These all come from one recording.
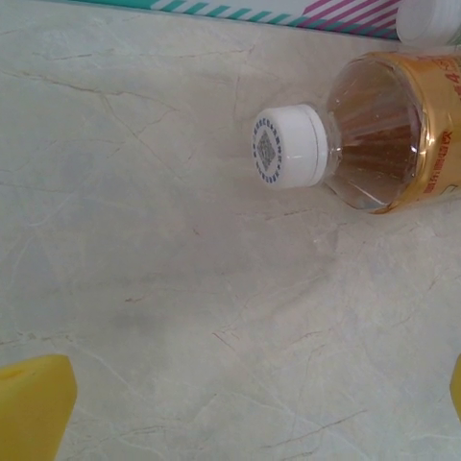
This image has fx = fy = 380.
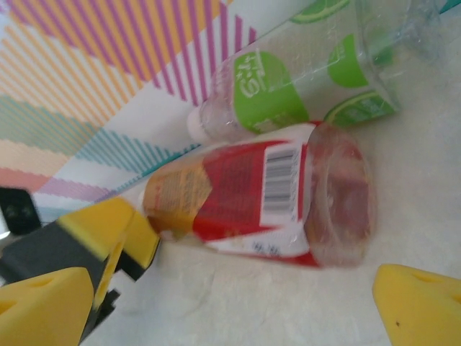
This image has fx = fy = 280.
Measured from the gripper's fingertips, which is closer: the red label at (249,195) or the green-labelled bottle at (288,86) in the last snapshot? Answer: The red label.
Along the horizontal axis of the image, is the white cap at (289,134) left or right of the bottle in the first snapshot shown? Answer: Left.
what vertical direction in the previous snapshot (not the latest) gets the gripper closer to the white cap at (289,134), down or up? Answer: Up.
